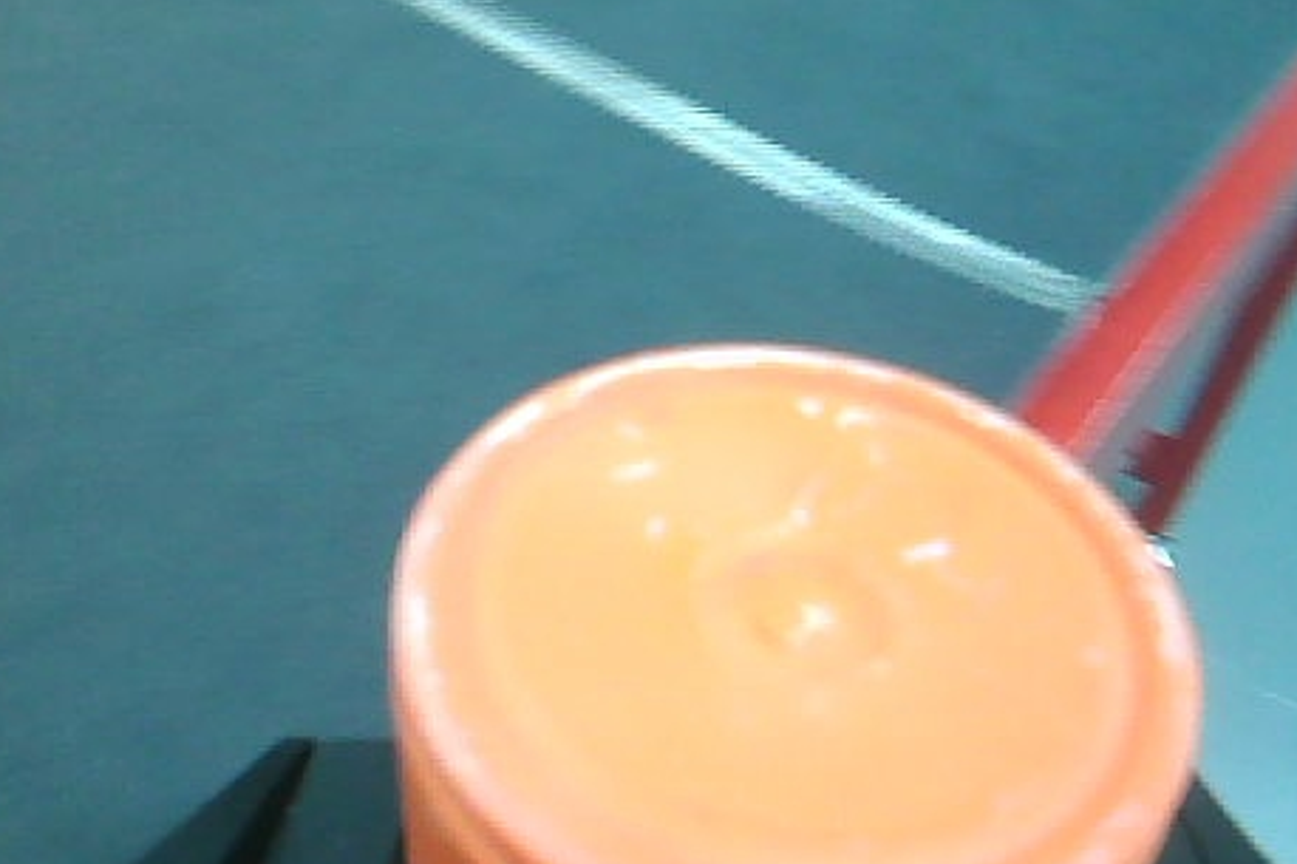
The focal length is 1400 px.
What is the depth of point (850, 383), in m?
0.10
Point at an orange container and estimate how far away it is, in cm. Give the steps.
Pixel: (800, 678)
Opposite edges: (400, 756), (1190, 756)
Size in the image = 1190 − 400 = 790 px
Physical size ≈ 4.5 cm
Depth = focal length × physical size ÷ size in the image = 1400 × 4.5 ÷ 790 = 8.0 cm
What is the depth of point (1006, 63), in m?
0.69
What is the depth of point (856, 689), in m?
0.08
